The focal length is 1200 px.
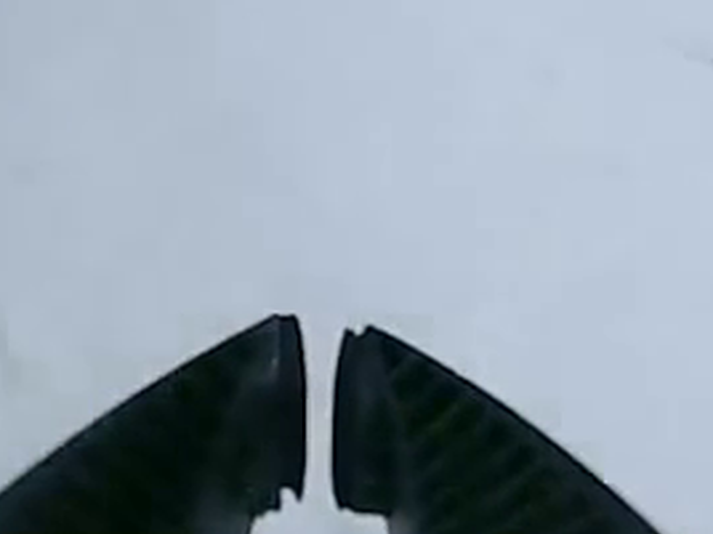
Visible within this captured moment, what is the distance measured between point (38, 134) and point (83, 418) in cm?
9.6

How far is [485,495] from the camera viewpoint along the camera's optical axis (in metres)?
0.112

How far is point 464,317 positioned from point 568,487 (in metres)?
0.185

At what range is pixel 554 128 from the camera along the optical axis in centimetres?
32.8

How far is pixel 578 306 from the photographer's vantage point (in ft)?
0.971

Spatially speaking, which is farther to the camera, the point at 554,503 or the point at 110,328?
the point at 110,328

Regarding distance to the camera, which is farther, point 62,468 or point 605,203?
point 605,203

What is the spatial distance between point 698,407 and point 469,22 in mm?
138

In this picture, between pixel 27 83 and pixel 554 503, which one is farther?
pixel 27 83

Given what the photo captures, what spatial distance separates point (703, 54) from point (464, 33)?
0.069 meters

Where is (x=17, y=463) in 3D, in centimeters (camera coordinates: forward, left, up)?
(28.8, 8.0, -4.6)

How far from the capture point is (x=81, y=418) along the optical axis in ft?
0.961

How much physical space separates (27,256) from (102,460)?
217 mm

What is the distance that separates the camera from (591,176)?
1.042 ft

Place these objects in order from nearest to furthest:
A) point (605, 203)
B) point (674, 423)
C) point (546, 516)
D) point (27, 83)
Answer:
point (546, 516) < point (674, 423) < point (605, 203) < point (27, 83)

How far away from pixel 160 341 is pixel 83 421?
2.7 cm

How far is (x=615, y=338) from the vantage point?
0.290 m

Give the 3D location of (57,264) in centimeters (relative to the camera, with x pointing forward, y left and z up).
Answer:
(32.0, 7.9, 0.1)

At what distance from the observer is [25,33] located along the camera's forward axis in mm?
372

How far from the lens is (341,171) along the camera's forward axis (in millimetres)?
328

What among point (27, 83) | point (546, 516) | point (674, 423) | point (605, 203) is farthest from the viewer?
point (27, 83)

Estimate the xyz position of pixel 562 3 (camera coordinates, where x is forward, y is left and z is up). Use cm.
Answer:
(35.4, -6.2, 7.9)

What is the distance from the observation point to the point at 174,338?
0.994ft
